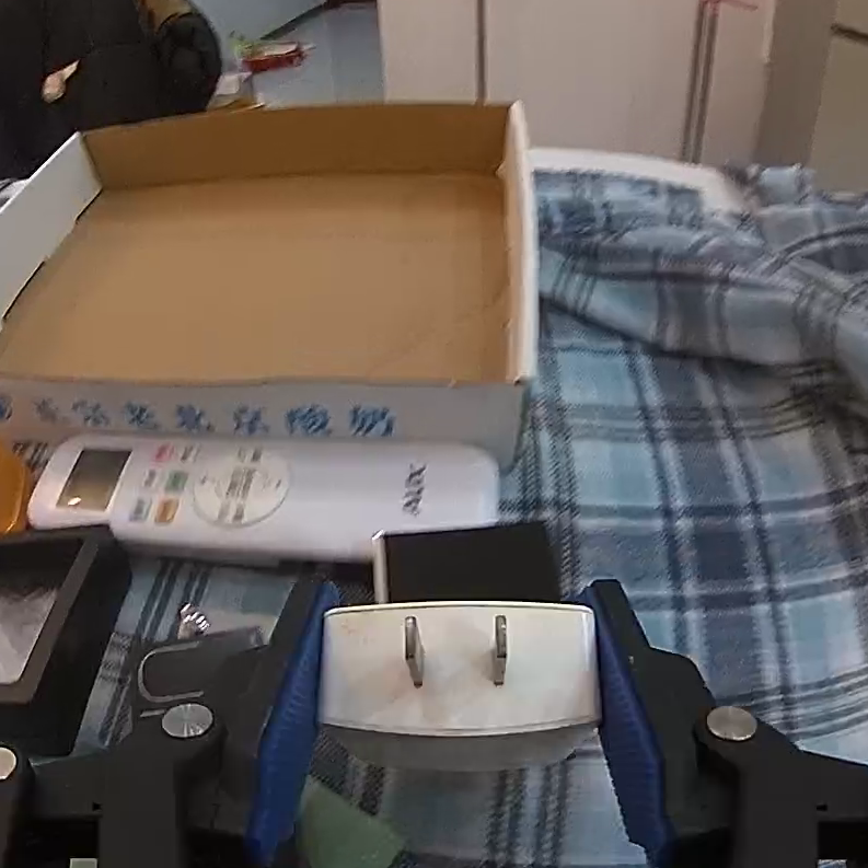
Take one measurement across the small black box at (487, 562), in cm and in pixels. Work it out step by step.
Physical span: about 4.1 cm
Endpoints: (375, 562), (556, 562)
Apparent span = 556 - 375 = 181 px
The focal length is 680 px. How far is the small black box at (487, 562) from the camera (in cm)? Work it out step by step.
Depth = focal length * physical span / apparent span = 680 * 4.1 / 181 = 15.4 cm
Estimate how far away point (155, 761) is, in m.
0.07
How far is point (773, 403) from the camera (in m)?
0.22
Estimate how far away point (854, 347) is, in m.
0.18
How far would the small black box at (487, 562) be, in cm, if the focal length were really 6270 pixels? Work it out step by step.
Depth = focal length * physical span / apparent span = 6270 * 4.1 / 181 = 142.0 cm
